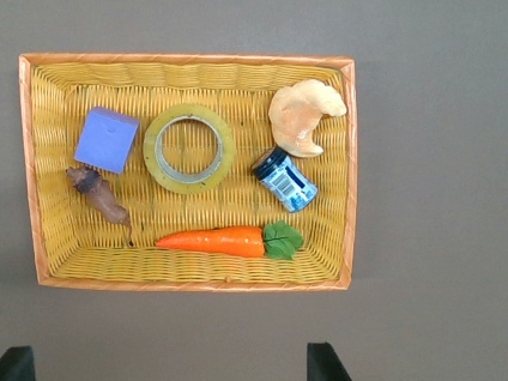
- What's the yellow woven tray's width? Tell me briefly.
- 39.4 cm wide.
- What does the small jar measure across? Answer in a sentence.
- It's about 4.3 cm across.
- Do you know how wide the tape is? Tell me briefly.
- 11.3 cm or so.
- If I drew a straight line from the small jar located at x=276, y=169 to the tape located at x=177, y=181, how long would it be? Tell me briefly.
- Roughly 12.3 cm in a straight line.
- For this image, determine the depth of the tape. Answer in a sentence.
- Its depth is about 58.3 cm.
